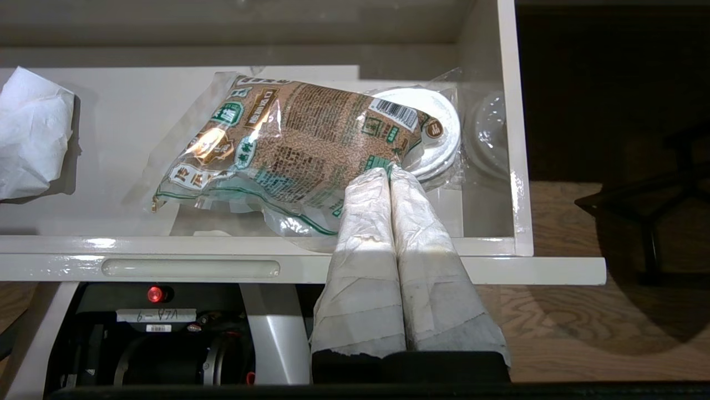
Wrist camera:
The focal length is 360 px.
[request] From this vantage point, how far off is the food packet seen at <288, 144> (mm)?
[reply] 268
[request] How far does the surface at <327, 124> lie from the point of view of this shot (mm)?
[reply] 266
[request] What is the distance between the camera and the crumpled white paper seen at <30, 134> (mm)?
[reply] 296
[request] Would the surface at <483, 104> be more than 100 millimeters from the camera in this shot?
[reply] Yes
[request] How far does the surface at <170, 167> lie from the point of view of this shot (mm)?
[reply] 264
